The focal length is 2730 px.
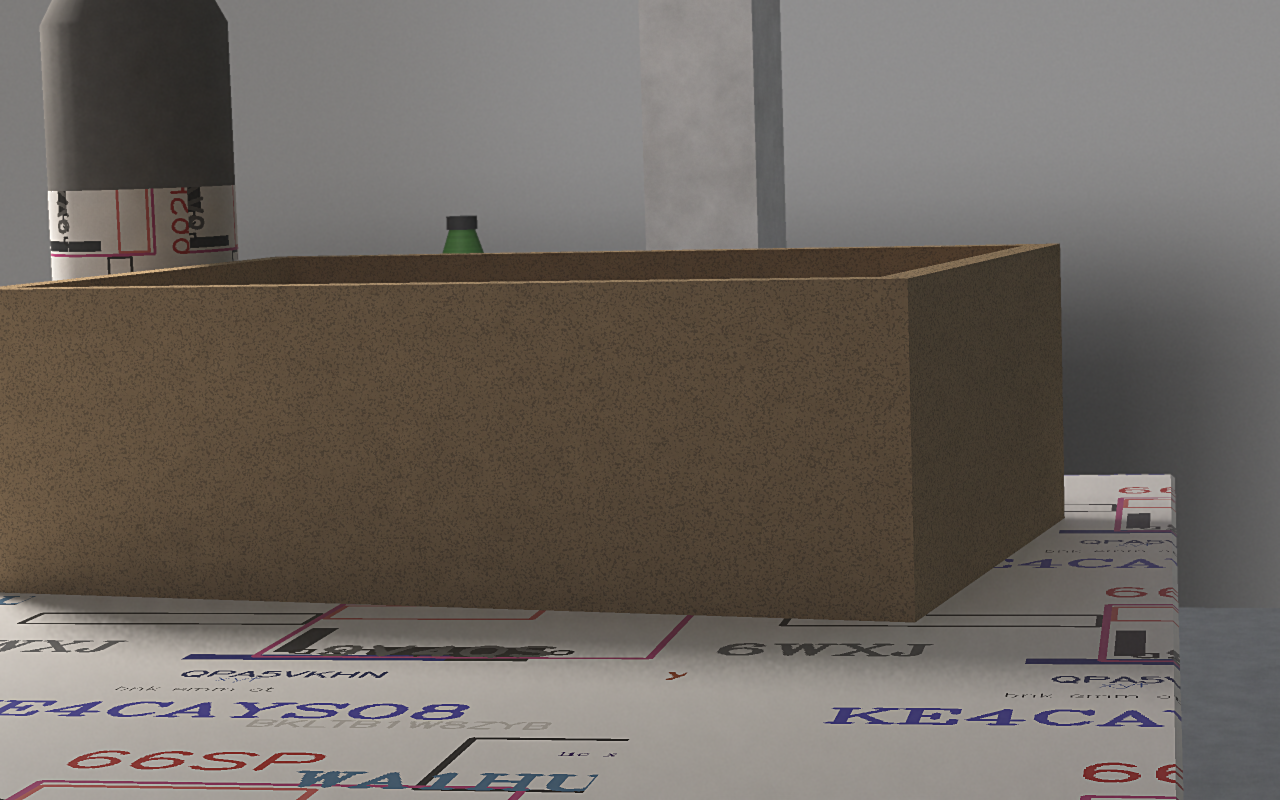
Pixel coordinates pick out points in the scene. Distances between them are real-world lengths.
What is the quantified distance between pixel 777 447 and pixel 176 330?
9.55 inches

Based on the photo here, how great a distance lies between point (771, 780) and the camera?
725 millimetres

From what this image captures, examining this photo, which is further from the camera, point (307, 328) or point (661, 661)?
point (307, 328)

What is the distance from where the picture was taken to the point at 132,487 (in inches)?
41.53

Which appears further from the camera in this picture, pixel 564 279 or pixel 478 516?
pixel 564 279

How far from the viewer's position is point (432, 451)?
100.9 centimetres

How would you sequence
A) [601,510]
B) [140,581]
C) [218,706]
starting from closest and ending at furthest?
1. [218,706]
2. [601,510]
3. [140,581]

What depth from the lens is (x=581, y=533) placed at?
0.992 m

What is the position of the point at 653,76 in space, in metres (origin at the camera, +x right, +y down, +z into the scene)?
(0.015, -0.354, 2.988)

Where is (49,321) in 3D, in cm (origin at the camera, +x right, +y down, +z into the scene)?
(-22.9, -3.1, 106.0)

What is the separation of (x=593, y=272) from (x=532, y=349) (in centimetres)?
25.8

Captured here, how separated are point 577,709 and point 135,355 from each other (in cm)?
30.6

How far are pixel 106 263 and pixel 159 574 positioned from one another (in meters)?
0.253

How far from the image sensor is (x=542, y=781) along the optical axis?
732 millimetres

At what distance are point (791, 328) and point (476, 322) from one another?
0.120 m

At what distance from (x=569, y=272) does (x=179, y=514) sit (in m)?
0.267

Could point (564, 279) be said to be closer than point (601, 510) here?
No

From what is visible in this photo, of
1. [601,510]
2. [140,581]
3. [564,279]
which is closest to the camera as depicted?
[601,510]

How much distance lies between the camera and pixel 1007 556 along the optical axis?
1.088 meters

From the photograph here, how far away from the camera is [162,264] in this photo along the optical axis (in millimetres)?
1263

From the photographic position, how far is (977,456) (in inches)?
40.89

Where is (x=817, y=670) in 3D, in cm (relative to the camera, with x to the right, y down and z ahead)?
(5.7, 8.6, 87.2)

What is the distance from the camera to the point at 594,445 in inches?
38.83
